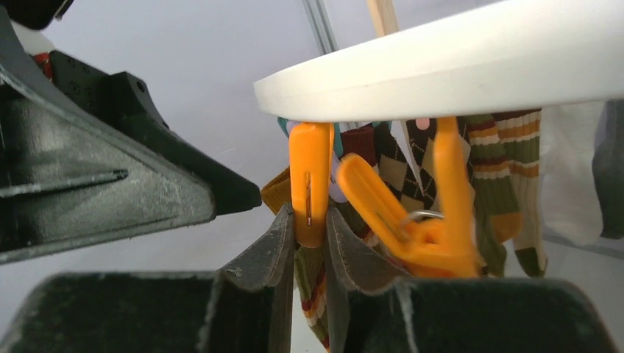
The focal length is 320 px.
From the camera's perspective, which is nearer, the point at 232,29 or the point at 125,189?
the point at 125,189

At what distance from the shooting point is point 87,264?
513 mm

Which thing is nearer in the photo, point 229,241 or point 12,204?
point 12,204

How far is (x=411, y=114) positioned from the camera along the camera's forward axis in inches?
3.08

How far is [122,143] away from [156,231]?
3.5 centimetres

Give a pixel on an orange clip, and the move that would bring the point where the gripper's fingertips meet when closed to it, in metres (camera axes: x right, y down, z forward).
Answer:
(310, 176), offset (0.000, -0.017, -0.022)

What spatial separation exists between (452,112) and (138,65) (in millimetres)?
566

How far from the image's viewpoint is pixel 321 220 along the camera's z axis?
13.2 centimetres

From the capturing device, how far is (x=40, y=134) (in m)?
0.12

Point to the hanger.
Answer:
[478, 59]

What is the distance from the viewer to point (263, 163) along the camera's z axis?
2.227 feet

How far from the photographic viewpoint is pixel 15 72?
11.1 cm

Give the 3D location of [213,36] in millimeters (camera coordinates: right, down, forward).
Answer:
(-184, -255, 574)

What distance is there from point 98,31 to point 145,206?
49.6cm

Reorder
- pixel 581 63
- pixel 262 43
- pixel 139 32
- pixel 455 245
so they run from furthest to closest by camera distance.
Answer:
pixel 262 43, pixel 139 32, pixel 455 245, pixel 581 63

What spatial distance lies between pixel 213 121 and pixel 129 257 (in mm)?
282

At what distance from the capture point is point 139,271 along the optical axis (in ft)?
1.85

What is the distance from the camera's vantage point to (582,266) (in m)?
0.51

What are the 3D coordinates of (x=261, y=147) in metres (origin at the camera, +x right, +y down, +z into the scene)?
(-0.112, -0.062, 0.672)
